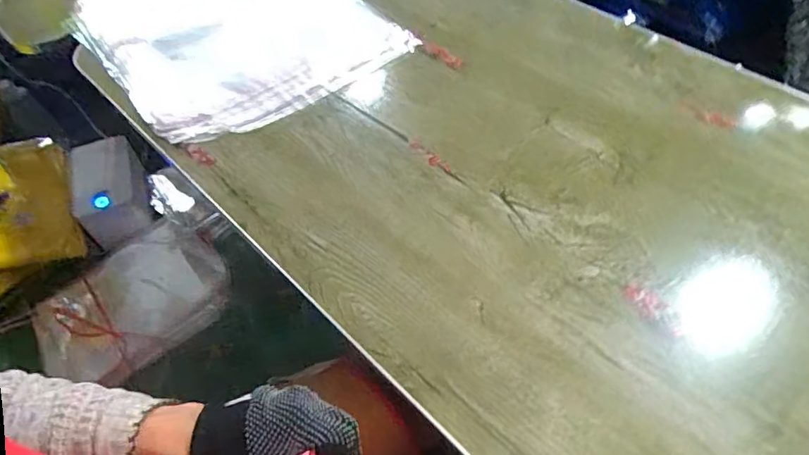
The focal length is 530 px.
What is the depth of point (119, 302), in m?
0.984
